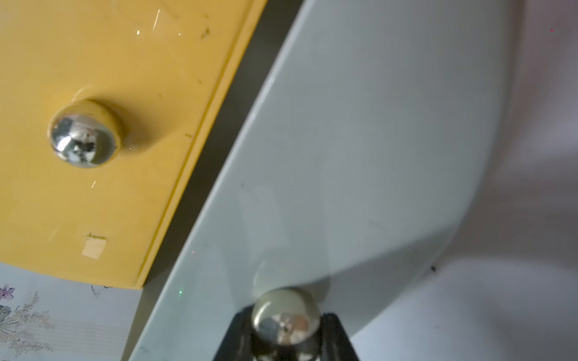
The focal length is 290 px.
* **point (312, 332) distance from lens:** 81 mm.
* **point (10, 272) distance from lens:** 432 mm.
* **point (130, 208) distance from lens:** 105 mm.
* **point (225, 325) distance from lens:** 94 mm.
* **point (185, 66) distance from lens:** 72 mm.
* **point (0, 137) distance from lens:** 88 mm.
